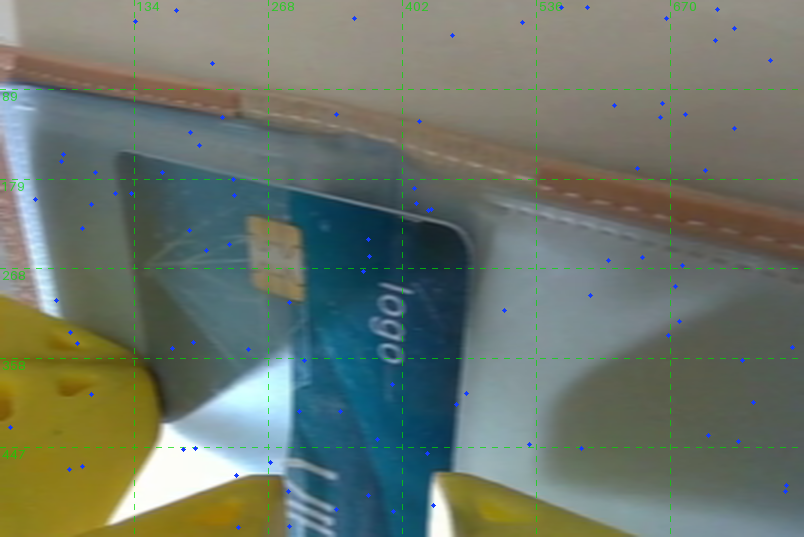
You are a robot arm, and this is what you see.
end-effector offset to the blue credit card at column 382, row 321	Right 0.3 cm / up 2.2 cm / forward 1.0 cm
